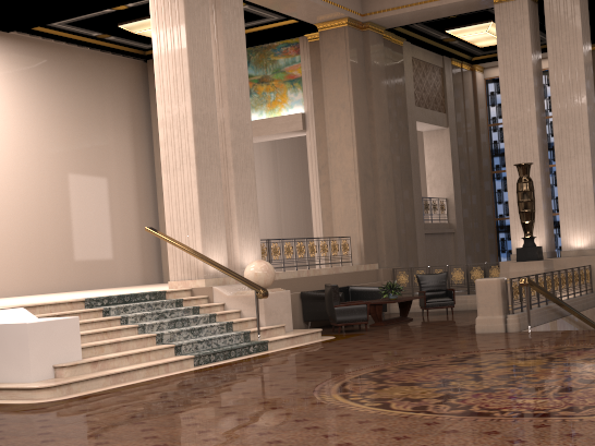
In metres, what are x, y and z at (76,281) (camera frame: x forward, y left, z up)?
(20.92, 4.79, -1.29)

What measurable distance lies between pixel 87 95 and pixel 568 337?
13.1 m

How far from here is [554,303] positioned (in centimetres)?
1589

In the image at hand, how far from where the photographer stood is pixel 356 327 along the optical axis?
17.2 m

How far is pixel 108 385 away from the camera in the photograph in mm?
11054

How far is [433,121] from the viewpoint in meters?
24.4

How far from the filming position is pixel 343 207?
812 inches

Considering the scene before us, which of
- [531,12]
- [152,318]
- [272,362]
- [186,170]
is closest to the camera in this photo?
[272,362]

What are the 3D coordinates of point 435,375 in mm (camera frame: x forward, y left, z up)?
(9866, -1428, -1582)

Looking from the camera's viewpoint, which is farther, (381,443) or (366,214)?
(366,214)

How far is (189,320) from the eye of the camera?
1391cm

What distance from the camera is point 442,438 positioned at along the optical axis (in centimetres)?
648

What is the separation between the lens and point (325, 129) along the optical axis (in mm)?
21656

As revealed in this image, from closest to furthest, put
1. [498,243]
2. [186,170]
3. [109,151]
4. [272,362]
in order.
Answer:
[272,362] < [186,170] < [109,151] < [498,243]

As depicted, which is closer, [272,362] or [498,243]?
[272,362]

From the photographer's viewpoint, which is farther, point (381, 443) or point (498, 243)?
point (498, 243)

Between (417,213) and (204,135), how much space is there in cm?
855

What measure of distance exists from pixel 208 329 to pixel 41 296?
562 centimetres

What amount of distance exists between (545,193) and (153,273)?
9474 mm

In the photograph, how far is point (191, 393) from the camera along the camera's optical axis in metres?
9.88

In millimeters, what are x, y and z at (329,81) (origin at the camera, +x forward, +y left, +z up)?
(20798, -695, 3042)

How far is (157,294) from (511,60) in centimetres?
912

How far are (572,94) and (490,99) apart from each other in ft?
28.1
